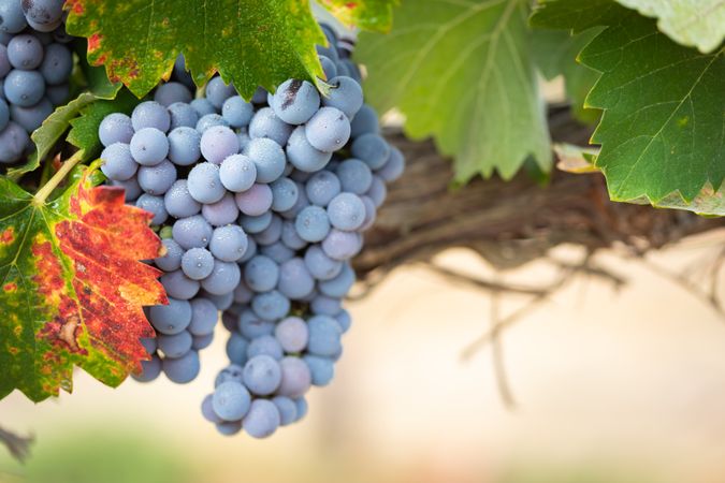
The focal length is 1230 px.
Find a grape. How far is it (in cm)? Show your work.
Position in the image: (295, 101)
Edges: (272, 107), (319, 94)
Size in the image = sqrt((319 - 272)^2 + (107 - 94)^2) = 49 px
True size: about 1.6 cm
Distance from the camera = focal length * true size / size in the image = 1230 * 1.6 / 49 = 40.2 cm
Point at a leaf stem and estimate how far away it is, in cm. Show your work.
Position in the image: (57, 178)
Edges: (34, 203), (83, 150)
Size in the image = sqrt((83 - 34)^2 + (203 - 150)^2) = 72 px
True size: about 2.3 cm
Distance from the camera = focal length * true size / size in the image = 1230 * 2.3 / 72 = 39.3 cm
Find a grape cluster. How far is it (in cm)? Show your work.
Position in the image: (254, 228)
Edges: (247, 430), (260, 89)
Size in the image = sqrt((260 - 247)^2 + (430 - 89)^2) = 341 px
True size: about 11.6 cm
Distance from the camera = focal length * true size / size in the image = 1230 * 11.6 / 341 = 41.8 cm
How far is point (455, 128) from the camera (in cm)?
55.8
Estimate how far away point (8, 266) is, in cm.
39.9
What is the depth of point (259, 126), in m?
0.405
